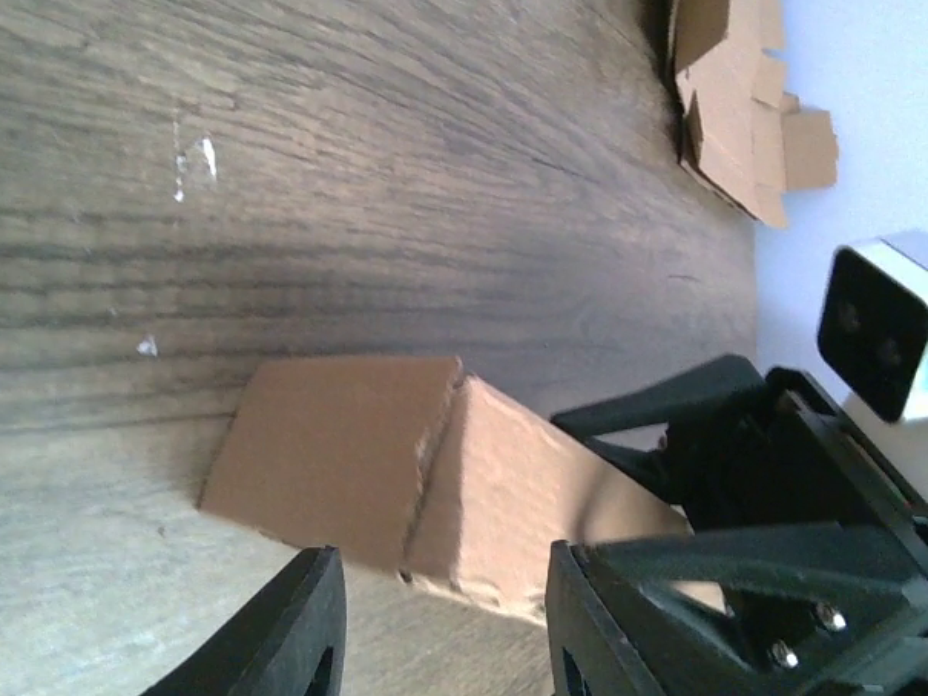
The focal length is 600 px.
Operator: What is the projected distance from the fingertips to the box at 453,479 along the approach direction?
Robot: 0.039 meters
